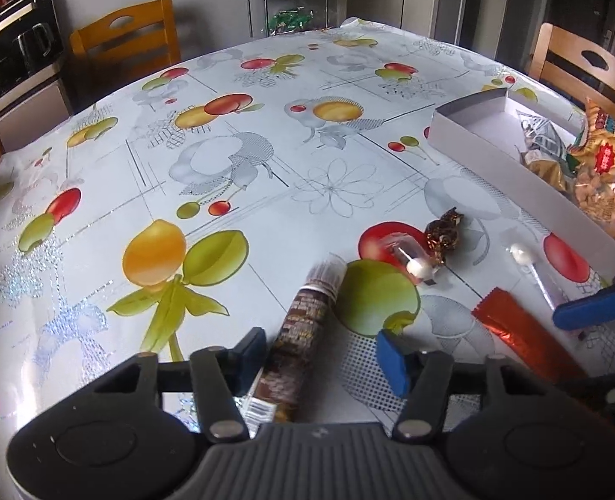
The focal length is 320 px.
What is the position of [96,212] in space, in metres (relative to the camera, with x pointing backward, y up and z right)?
(-0.249, 0.037, -0.197)

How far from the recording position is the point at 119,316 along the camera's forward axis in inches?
7.15

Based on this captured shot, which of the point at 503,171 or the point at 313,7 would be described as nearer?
the point at 503,171

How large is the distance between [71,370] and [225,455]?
0.179 meters

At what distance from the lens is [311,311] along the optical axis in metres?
0.159

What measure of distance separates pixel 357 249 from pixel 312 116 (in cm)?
18.9

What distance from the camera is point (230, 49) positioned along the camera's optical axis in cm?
53.0

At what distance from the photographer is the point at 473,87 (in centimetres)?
40.4

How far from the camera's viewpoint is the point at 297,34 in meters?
0.580

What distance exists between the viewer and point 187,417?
14.2cm

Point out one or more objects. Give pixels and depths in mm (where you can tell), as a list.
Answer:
- clear cart (287, 4)
- brown stick snack (305, 329): 151 mm

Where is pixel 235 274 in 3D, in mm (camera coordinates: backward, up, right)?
(-201, -16, -47)

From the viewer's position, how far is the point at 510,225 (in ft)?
0.723

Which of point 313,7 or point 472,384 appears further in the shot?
point 313,7

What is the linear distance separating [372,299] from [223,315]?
9.0 cm

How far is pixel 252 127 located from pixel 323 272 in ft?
0.690

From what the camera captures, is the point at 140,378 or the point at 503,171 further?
the point at 503,171

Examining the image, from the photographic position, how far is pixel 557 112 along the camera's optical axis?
1.138 ft
